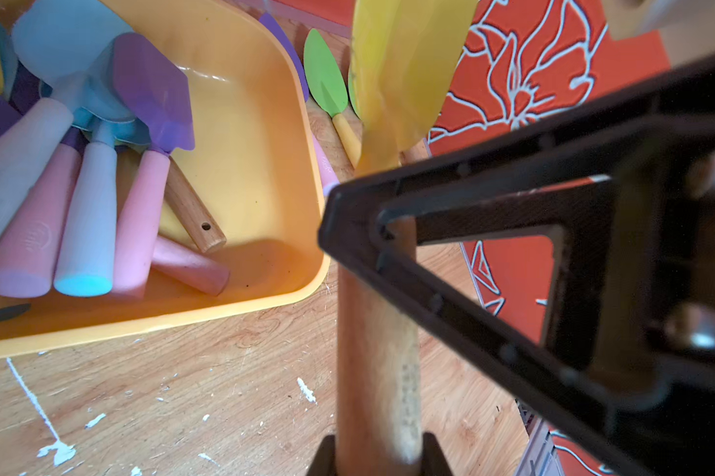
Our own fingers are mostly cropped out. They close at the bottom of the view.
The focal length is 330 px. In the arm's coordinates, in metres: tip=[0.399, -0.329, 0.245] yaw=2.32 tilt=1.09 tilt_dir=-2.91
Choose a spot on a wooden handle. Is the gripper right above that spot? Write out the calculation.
Wooden handle: pixel (183, 202)
Spot straight below the gripper: (376, 449)
Error right in the picture ≈ -0.033 m
Error up in the picture ≈ 0.156 m
Picture right, in the arm's axes = (cos(yaw), sin(yaw)) = (cos(2.32), sin(2.32)) = (-0.681, 0.732)
Picture up, in the arm's axes = (-sin(yaw), cos(yaw)) = (-0.732, -0.681)
Move = error right · picture right + error up · picture up = -0.033 · (-0.681, 0.732) + 0.156 · (-0.732, -0.681) = (-0.092, -0.130) m
New position = tip + move = (0.399, -0.329) + (-0.092, -0.130) = (0.307, -0.459) m
Distance to move = √((-0.092)² + (-0.130)²) = 0.159 m
Lined up (within 0.02 m)? 0.159 ≥ 0.02, so no
